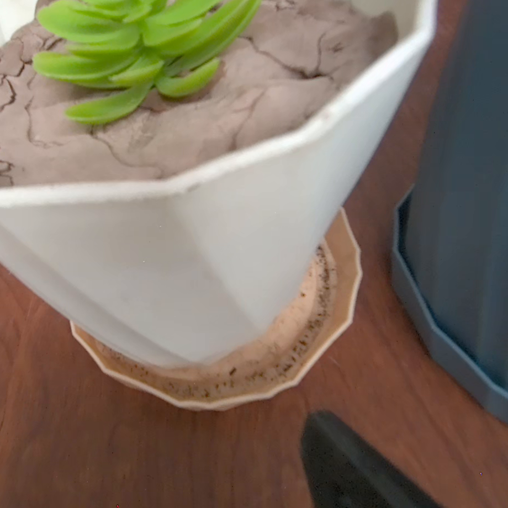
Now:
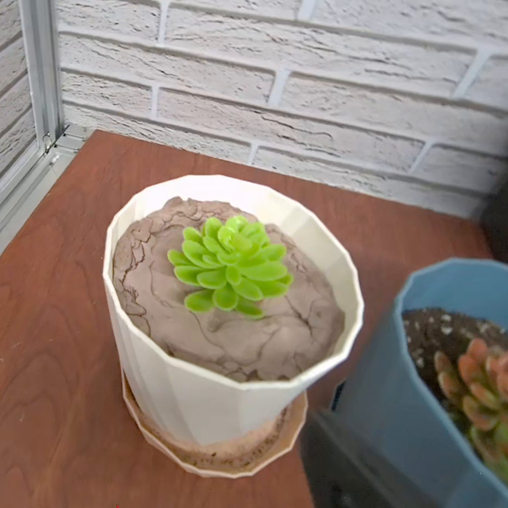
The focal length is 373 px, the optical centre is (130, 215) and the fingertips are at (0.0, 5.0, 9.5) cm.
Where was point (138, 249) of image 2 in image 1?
[0, 88]
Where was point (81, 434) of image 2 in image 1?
[31, 408]
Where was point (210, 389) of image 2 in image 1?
[112, 222]
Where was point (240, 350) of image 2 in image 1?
[191, 155]
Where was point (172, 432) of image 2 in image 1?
[147, 359]
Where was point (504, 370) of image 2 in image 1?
out of view
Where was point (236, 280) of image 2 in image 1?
[154, 38]
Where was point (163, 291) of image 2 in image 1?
[48, 131]
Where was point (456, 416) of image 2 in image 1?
out of view
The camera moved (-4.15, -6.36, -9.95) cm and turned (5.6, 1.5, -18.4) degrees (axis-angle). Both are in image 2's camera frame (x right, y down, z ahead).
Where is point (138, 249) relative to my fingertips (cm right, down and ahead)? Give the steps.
Match in image 1: (0, 88)
Lens distortion: small
Corrected for the turn = (0, 88) rotated by (-5.6, -1.5, 18.4) degrees = (34, 91)
Parallax in y = 91 − 249 = -158 px
Pixels from centre = 91 − 215 = -124 px
Depth = (focal length × move down − pixels from centre × move ahead) / parallax = (373 × (-6.36) − (-124) × (-9.95)) / (-158) = (-2372.28 − 1233.8) / (-158) = -3606.08 / (-158) = 22.8 cm
Right of the camera = (x − centre x) × depth / focal length = (138 − 130) × 22.8 / 373 = 0.5 cm
Down from the camera = (y − centre y) × depth / focal length = (249 − 215) × 22.8 / 373 = 2.1 cm
From the fingertips = (right, down, depth) − fingertips = (0.5, 2.1, 22.8) − (0.0, 5.0, 9.5) = (0.5, -2.9, 13.3) cm
Would closing now pinch that exact spot? no
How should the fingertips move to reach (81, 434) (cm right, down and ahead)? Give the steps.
Match in image 1: (31, 408)
Lens distortion: small
Corrected for the turn = (31, 408) rotated by (-5.6, -1.5, 18.4) degrees = (-51, 412)
Parallax in x = -51 − 81 = -132 px
Pixels from centre = -51 − 130 = -181 px
Depth = (focal length × move right − pixels from centre × move ahead) / parallax = (373 × (-4.15) − (-181) × (-9.95)) / (-132) = (-1547.95 − 1800.95) / (-132) = -3348.9 / (-132) = 25.4 cm
Right of the camera ≈ -3.3 cm
Down from the camera ≈ 14.0 cm
From the fingertips = (right, down, depth) − fingertips = (-3.3, 14.0, 25.4) − (0.0, 5.0, 9.5) = (-3.3, 9.0, 15.9) cm
Would closing now pinch that exact spot? no
